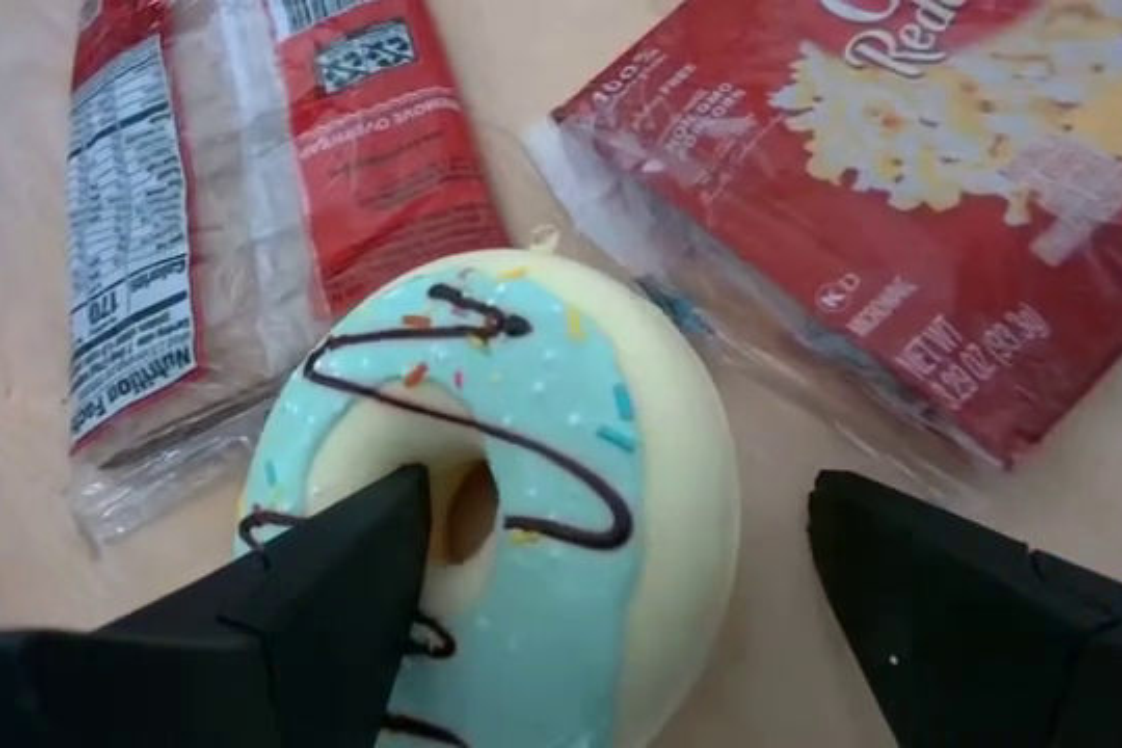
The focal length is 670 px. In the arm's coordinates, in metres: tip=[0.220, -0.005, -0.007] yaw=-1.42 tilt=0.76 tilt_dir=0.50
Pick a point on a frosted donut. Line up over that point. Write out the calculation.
Frosted donut: pixel (501, 362)
Where the gripper would land: (614, 489)
Gap right in the picture ~ -0.009 m
Gap up in the picture ~ 0.014 m
Picture right, in the arm's axes = (cos(yaw), sin(yaw)) = (cos(-1.42), sin(-1.42)) = (0.150, -0.989)
Picture up, in the arm's axes = (-sin(yaw), cos(yaw)) = (0.989, 0.150)
Move = gap right * picture right + gap up * picture up = -0.009 * (0.150, -0.989) + 0.014 * (0.989, 0.150) = (0.012, 0.011) m
New position = tip + move = (0.220, -0.005) + (0.012, 0.011) = (0.232, 0.006) m
Distance to move = sqrt(0.012**2 + 0.011**2) = 0.016 m
Lined up to begin with (within 0.02 m)? 0.016 < 0.02, so yes
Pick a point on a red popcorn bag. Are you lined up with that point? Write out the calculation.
Red popcorn bag: pixel (900, 173)
Where the gripper would land: (614, 489)
Gap right in the picture ~ 0.050 m
Gap up in the picture ~ 0.048 m
Picture right, in the arm's axes = (cos(yaw), sin(yaw)) = (cos(-1.42), sin(-1.42)) = (0.150, -0.989)
Picture up, in the arm's axes = (-sin(yaw), cos(yaw)) = (0.989, 0.150)
Move = gap right * picture right + gap up * picture up = 0.050 * (0.150, -0.989) + 0.048 * (0.989, 0.150) = (0.055, -0.042) m
New position = tip + move = (0.220, -0.005) + (0.055, -0.042) = (0.275, -0.047) m
Distance to move = sqrt(0.055**2 + (-0.042)**2) = 0.069 m
Lined up (within 0.02 m)? 0.069 >= 0.02, so no
